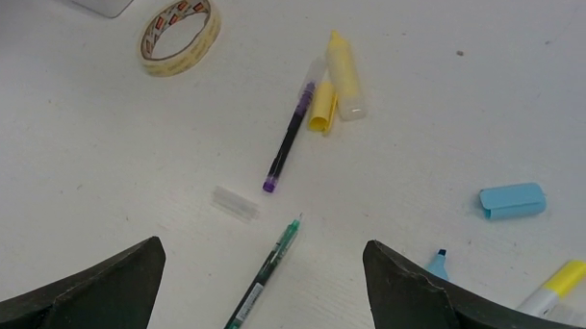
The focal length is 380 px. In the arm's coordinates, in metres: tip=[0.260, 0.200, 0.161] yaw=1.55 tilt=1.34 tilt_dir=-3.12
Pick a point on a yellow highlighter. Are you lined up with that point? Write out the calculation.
Yellow highlighter: at (557, 289)
Where the gripper would land, going straight down: (305, 314)
Offset right in the image: about 0.170 m
Offset up in the image: about 0.012 m
Image right, in the arm's axes = (cos(yaw), sin(yaw)) = (cos(1.55), sin(1.55)) = (0.021, 1.000)
Image up, in the arm's axes = (-sin(yaw), cos(yaw)) = (-1.000, 0.021)
Move = offset right * image right + offset up * image up = 0.170 * (0.021, 1.000) + 0.012 * (-1.000, 0.021) = (-0.008, 0.170) m
Target = tip + move = (0.260, 0.200) + (-0.008, 0.170) = (0.252, 0.370) m
Length of the move = sqrt((-0.008)^2 + 0.170^2) = 0.170 m
Lined up (within 0.02 m)? 0.170 >= 0.02, so no
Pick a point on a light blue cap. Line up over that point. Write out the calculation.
Light blue cap: at (512, 200)
Where the gripper would land, going straight down: (305, 314)
Offset right in the image: about 0.153 m
Offset up in the image: about 0.072 m
Image right, in the arm's axes = (cos(yaw), sin(yaw)) = (cos(1.55), sin(1.55)) = (0.021, 1.000)
Image up, in the arm's axes = (-sin(yaw), cos(yaw)) = (-1.000, 0.021)
Move = offset right * image right + offset up * image up = 0.153 * (0.021, 1.000) + 0.072 * (-1.000, 0.021) = (-0.069, 0.155) m
Target = tip + move = (0.260, 0.200) + (-0.069, 0.155) = (0.191, 0.355) m
Length of the move = sqrt((-0.069)^2 + 0.155^2) = 0.170 m
Lined up before the move (within 0.02 m)? 0.170 >= 0.02, so no
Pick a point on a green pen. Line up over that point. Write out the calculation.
Green pen: at (257, 287)
Where the gripper would land, going straight down: (305, 314)
Offset right in the image: about -0.034 m
Offset up in the image: about 0.019 m
Image right, in the arm's axes = (cos(yaw), sin(yaw)) = (cos(1.55), sin(1.55)) = (0.021, 1.000)
Image up, in the arm's axes = (-sin(yaw), cos(yaw)) = (-1.000, 0.021)
Move = offset right * image right + offset up * image up = -0.034 * (0.021, 1.000) + 0.019 * (-1.000, 0.021) = (-0.020, -0.034) m
Target = tip + move = (0.260, 0.200) + (-0.020, -0.034) = (0.240, 0.166) m
Length of the move = sqrt((-0.020)^2 + (-0.034)^2) = 0.039 m
Lined up before the move (within 0.02 m)? 0.039 >= 0.02, so no
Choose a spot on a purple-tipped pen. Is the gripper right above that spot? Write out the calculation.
Purple-tipped pen: at (288, 143)
Where the gripper would land, going straight down: (305, 314)
Offset right in the image: about -0.011 m
Offset up in the image: about 0.142 m
Image right, in the arm's axes = (cos(yaw), sin(yaw)) = (cos(1.55), sin(1.55)) = (0.021, 1.000)
Image up, in the arm's axes = (-sin(yaw), cos(yaw)) = (-1.000, 0.021)
Move = offset right * image right + offset up * image up = -0.011 * (0.021, 1.000) + 0.142 * (-1.000, 0.021) = (-0.142, -0.008) m
Target = tip + move = (0.260, 0.200) + (-0.142, -0.008) = (0.118, 0.192) m
Length of the move = sqrt((-0.142)^2 + (-0.008)^2) = 0.142 m
Lined up (within 0.02 m)? 0.142 >= 0.02, so no
